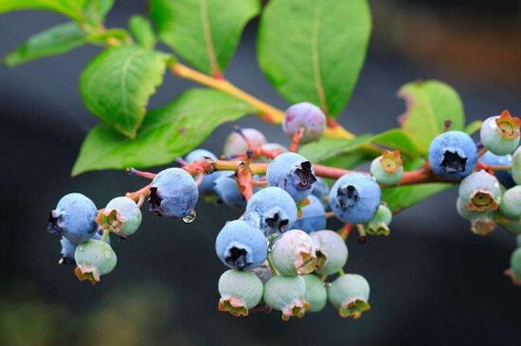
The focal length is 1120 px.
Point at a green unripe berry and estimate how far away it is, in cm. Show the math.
Location: (239, 292)
Edge pixels: (229, 312), (249, 271)
Apparent size = √((249 - 229)² + (312 - 271)²) = 46 px
Physical size ≈ 1.1 cm
Distance from the camera = focal length · physical size / apparent size = 1120 · 1.1 / 46 = 26.8 cm
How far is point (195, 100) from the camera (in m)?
0.40
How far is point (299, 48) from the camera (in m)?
0.42
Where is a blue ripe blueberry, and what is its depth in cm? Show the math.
Location: (355, 198)
Edge pixels: (336, 216), (373, 179)
Apparent size = √((373 - 336)² + (216 - 179)²) = 52 px
Physical size ≈ 1.4 cm
Distance from the camera = focal length · physical size / apparent size = 1120 · 1.4 / 52 = 30.2 cm
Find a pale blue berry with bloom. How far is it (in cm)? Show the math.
Location: (74, 218)
Edge pixels: (52, 233), (94, 204)
Apparent size = √((94 - 52)² + (233 - 204)²) = 51 px
Physical size ≈ 1.3 cm
Distance from the camera = focal length · physical size / apparent size = 1120 · 1.3 / 51 = 28.5 cm
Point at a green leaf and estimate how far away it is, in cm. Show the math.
Location: (161, 133)
Edge pixels: (72, 171), (244, 102)
Apparent size = √((244 - 72)² + (171 - 102)²) = 185 px
Physical size ≈ 6.3 cm
Distance from the camera = focal length · physical size / apparent size = 1120 · 6.3 / 185 = 38.1 cm
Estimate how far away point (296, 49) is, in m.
0.42
